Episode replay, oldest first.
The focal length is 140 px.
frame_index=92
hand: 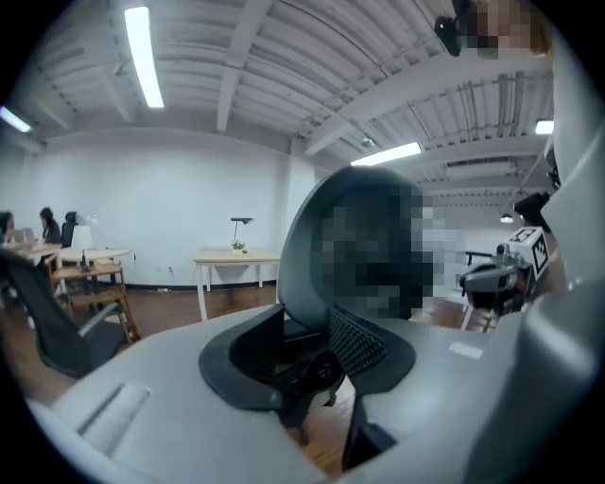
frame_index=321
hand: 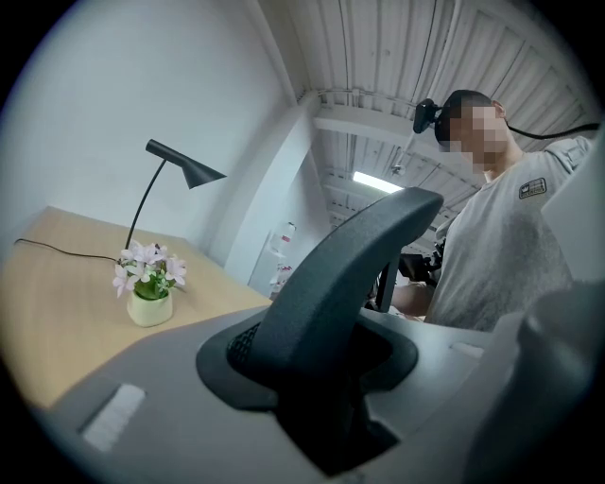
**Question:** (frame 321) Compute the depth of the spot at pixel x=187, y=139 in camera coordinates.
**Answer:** Roughly 0.68 meters from the viewpoint.

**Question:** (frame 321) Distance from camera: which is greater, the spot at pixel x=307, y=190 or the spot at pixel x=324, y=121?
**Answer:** The spot at pixel x=307, y=190, it's more distant.

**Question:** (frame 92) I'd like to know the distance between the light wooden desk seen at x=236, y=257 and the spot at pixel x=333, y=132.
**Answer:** About 2.14 meters apart.

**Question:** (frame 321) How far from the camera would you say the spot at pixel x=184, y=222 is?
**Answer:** The depth is 0.93 meters.

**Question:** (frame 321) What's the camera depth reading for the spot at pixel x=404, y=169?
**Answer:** About 1.46 meters.

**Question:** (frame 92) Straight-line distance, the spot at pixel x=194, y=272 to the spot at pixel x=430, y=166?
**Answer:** Around 5.47 meters, point to point.

